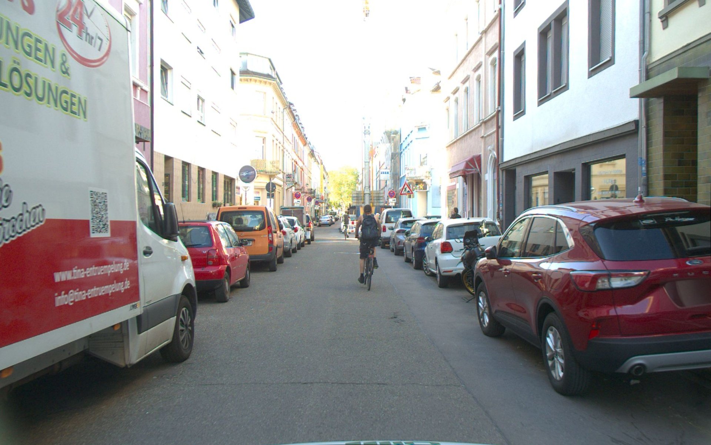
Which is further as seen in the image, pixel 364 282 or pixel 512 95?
pixel 512 95

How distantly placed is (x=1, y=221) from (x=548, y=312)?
464 cm

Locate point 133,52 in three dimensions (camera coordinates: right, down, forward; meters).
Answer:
(-1.91, -1.33, 5.02)

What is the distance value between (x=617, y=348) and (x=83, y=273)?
156 inches

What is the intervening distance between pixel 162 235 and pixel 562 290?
3.86 m

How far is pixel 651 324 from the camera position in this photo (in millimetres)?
4694

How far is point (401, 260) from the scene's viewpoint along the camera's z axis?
69.3 ft

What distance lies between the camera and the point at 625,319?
4496mm

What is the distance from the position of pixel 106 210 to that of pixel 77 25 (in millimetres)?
1205

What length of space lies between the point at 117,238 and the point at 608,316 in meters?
3.90

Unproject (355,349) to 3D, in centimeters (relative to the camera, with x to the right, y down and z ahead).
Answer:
(-7, 147, 707)

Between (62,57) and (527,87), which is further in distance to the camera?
(527,87)

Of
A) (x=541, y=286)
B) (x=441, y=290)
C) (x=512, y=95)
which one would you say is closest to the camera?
(x=541, y=286)

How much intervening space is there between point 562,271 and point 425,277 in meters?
10.2

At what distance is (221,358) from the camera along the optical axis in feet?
22.1

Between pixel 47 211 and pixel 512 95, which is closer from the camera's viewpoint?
pixel 47 211

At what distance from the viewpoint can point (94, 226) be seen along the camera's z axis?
4081 mm

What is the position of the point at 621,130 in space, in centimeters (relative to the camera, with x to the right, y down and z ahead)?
(535, -172, 1226)

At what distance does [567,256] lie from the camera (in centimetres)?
545

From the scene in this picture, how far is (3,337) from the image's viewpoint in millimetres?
2959

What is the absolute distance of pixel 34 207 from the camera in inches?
130

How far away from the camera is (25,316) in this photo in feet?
10.4

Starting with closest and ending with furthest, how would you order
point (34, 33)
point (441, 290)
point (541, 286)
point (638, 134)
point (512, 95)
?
point (34, 33) < point (541, 286) < point (638, 134) < point (441, 290) < point (512, 95)
